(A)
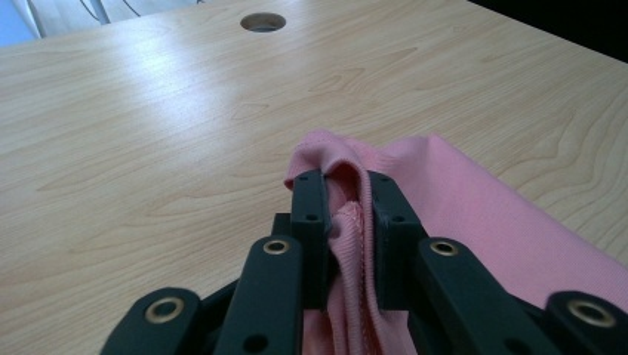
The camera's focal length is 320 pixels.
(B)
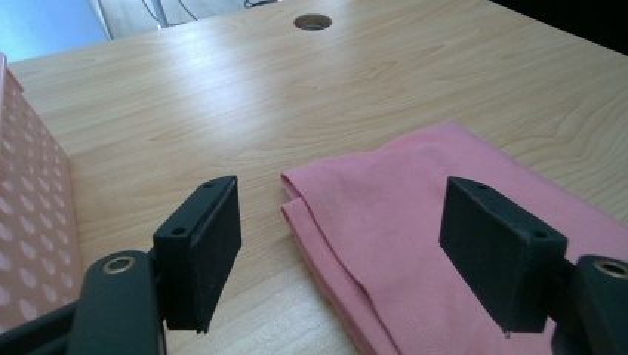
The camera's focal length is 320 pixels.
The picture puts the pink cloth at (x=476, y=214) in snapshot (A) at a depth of 15.4 centimetres.
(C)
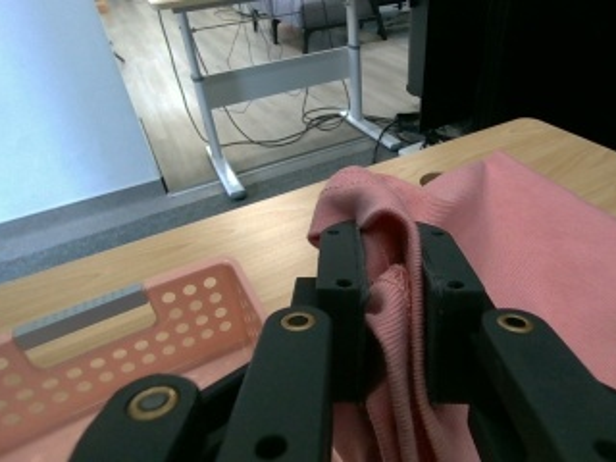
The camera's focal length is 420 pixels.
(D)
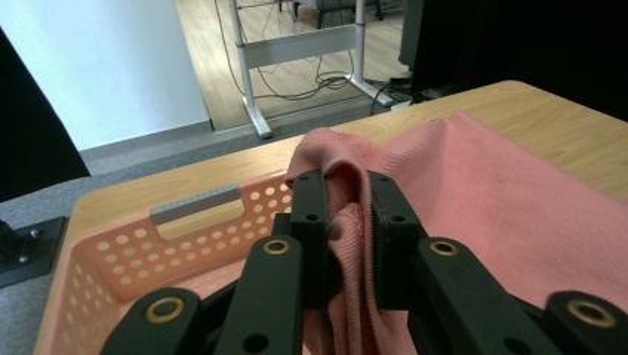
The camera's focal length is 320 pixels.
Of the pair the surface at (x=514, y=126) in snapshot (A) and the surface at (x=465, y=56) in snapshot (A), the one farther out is the surface at (x=465, y=56) in snapshot (A).
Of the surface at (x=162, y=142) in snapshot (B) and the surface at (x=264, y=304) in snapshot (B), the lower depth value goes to the surface at (x=264, y=304) in snapshot (B).
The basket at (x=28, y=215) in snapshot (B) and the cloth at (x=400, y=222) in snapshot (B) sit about 19.0 centimetres from each other.
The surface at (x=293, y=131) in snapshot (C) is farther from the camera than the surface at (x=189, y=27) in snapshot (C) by 57.2 centimetres.
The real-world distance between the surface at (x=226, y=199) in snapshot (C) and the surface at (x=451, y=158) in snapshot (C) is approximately 132.9 centimetres.
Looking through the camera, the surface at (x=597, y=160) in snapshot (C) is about 52.1 centimetres away.
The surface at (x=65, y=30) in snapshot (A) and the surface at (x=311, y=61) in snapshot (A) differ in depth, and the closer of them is the surface at (x=311, y=61) in snapshot (A).
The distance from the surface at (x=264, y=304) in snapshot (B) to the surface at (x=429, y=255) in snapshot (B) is 9.4 centimetres.
